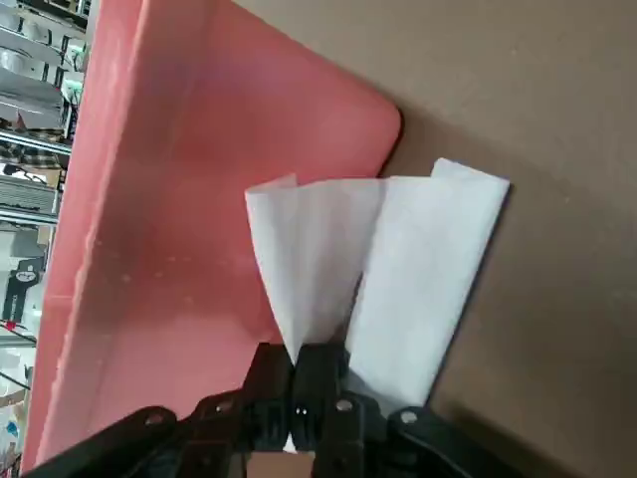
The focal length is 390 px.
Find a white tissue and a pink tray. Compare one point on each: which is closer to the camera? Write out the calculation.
White tissue: at (414, 234), depth: about 14.4 cm
Pink tray: at (204, 107), depth: about 11.2 cm
Comparison: 11.2 < 14.4
Answer: pink tray
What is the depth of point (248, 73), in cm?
11.3
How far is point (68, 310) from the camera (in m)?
0.375
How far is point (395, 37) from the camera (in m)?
0.172
